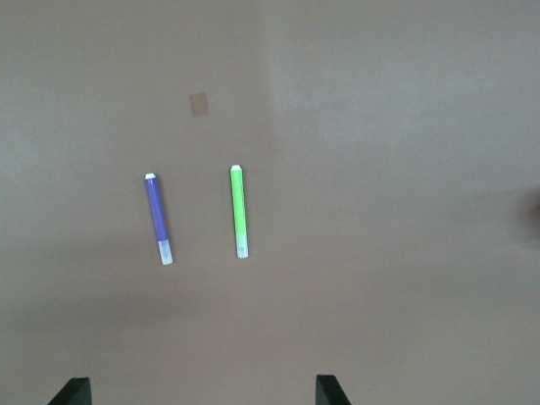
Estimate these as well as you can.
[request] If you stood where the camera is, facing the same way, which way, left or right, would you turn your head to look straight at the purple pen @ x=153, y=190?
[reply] left
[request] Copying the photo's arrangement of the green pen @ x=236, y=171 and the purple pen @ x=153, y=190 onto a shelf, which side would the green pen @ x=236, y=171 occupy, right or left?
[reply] right
